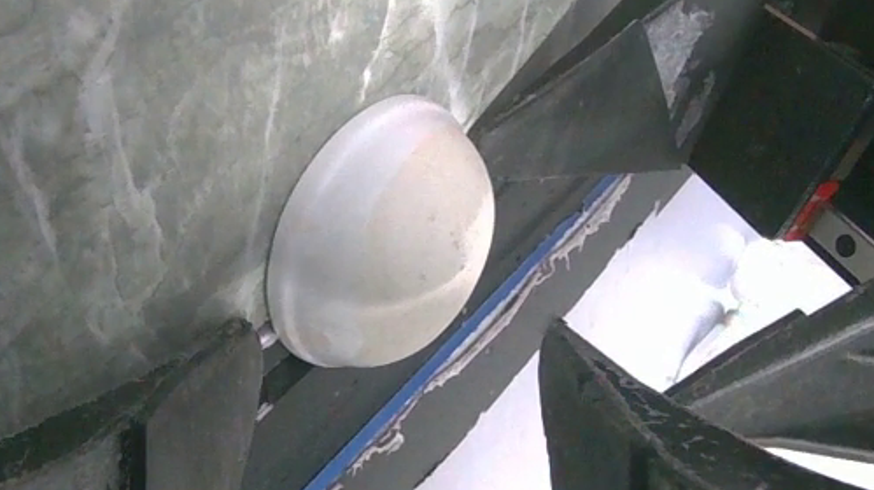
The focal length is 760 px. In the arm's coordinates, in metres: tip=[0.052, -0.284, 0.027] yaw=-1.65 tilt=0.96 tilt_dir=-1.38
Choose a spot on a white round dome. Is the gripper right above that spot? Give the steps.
White round dome: at (380, 244)
Spot straight below the gripper: (366, 315)
Gap right in the image ≈ 0.006 m
Gap up in the image ≈ 0.014 m
Image right, in the arm's axes = (cos(yaw), sin(yaw)) = (cos(-1.65), sin(-1.65)) = (-0.079, -0.997)
Image up, in the arm's axes = (-sin(yaw), cos(yaw)) = (0.997, -0.079)
Move = gap right × image right + gap up × image up = 0.006 × (-0.079, -0.997) + 0.014 × (0.997, -0.079) = (0.013, -0.007) m
Goal = tip + move = (0.052, -0.284) + (0.013, -0.007) = (0.065, -0.291) m
Distance to move = √(0.013² + (-0.007)²) = 0.015 m
Lined up (within 0.02 m)? 0.015 < 0.02, so yes
